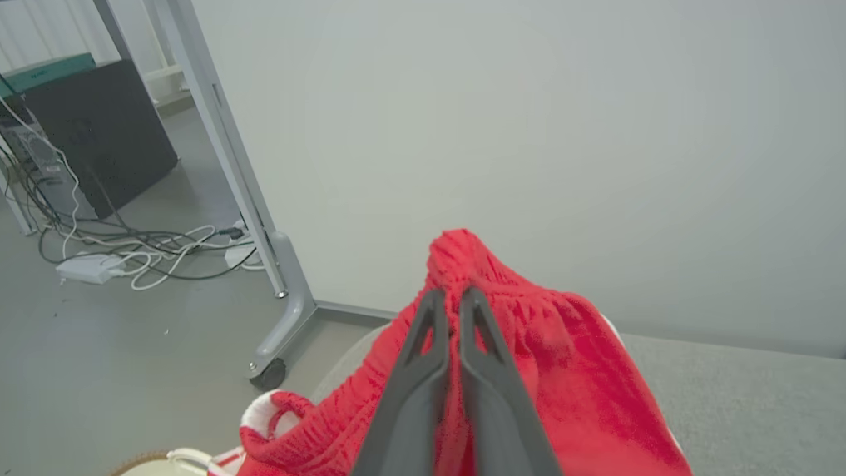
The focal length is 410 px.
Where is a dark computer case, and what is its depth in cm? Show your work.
Location: (89, 111)
Endpoints: (56, 79), (116, 207)
Span in pixels = sqrt((116 - 56)^2 + (207 - 79)^2) = 141 px
Actual span: about 44.1 cm
Distance from the camera = focal length * actual span / span in pixels = 410 * 44.1 / 141 = 128.2 cm
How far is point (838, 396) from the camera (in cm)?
27.7
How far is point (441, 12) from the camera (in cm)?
46.7
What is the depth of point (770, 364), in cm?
31.0
